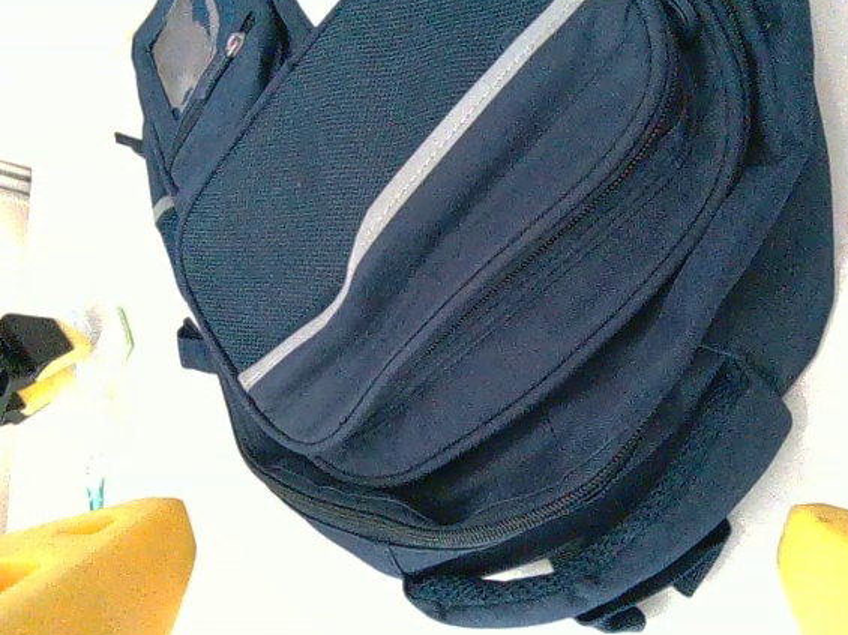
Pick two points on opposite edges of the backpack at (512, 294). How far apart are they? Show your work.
Actual size: about 28.6 cm
Edge pixels: (183, 294), (832, 294)
Size in pixels = 832 - 183 = 649 px
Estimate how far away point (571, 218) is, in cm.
18.7
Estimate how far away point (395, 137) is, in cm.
23.7
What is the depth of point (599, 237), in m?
0.188
